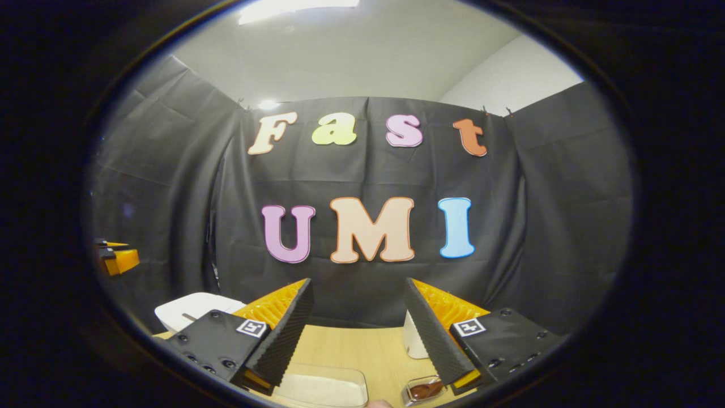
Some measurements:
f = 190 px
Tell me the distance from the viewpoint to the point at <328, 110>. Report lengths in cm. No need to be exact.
The camera is 92 cm from the point at <328, 110>.

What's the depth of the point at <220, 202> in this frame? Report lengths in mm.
It's roughly 737 mm from the lens.

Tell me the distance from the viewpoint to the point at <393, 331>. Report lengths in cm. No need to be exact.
That's 58 cm.

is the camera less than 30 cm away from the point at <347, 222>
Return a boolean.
False

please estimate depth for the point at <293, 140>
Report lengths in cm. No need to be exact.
Its depth is about 88 cm.

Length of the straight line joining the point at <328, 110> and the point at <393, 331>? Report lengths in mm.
Best guess: 1316 mm.

